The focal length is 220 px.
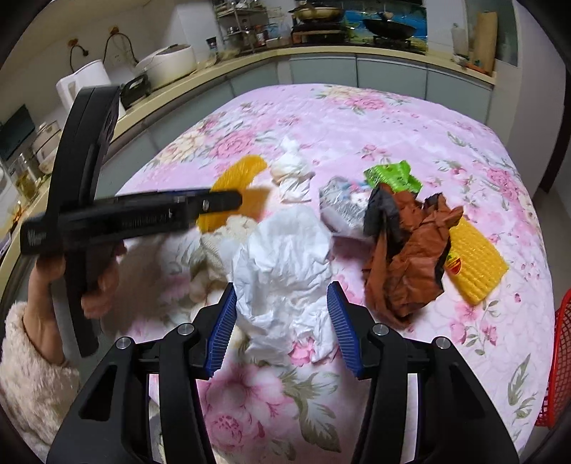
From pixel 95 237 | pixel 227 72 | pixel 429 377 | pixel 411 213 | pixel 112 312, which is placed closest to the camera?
pixel 429 377

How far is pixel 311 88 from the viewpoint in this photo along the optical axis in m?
0.43

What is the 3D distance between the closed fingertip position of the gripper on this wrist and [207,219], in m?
0.10

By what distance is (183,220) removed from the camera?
11.6 cm

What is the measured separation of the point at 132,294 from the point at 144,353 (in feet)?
0.47

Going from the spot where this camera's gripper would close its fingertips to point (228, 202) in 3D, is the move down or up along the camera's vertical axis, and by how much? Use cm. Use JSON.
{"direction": "up", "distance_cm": 6.3}

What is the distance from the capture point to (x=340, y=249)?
0.560ft

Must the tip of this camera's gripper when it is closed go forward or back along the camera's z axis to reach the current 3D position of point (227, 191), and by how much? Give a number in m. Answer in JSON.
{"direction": "forward", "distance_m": 0.043}

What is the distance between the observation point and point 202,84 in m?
0.59

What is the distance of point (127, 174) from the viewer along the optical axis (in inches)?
18.44

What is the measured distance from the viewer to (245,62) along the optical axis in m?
0.73

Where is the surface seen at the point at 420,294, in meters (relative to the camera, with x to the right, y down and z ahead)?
(0.072, 0.031, 0.096)

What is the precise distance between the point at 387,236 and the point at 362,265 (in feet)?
0.16

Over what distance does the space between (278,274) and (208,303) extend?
0.266ft

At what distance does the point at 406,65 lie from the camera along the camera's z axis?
2.245ft

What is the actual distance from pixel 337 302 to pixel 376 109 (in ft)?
1.23

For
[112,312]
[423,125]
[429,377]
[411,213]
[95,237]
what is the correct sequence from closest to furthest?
[429,377] → [95,237] → [411,213] → [112,312] → [423,125]

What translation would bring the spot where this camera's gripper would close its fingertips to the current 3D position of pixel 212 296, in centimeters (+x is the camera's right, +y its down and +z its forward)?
(-5.7, 1.2, 3.3)

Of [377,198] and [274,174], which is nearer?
[377,198]

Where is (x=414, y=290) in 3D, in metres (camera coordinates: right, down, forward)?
(0.069, 0.029, 0.099)

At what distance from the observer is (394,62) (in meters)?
0.70

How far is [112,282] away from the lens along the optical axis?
0.12 meters

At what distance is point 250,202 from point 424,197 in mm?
176

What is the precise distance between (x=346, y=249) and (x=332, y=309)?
2.78 inches

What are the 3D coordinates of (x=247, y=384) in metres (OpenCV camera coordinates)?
(-0.023, 0.095, 0.115)

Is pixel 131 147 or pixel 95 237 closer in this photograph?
pixel 95 237
